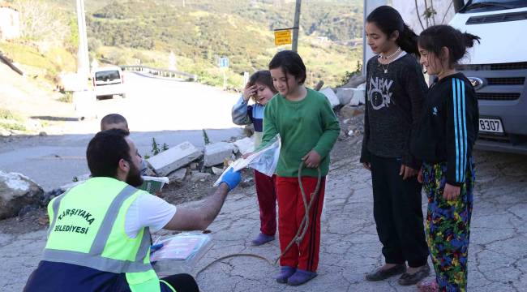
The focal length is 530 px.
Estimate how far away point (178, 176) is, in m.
7.586
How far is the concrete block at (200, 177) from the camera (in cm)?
759.0
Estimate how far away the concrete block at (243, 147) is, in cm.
818.8
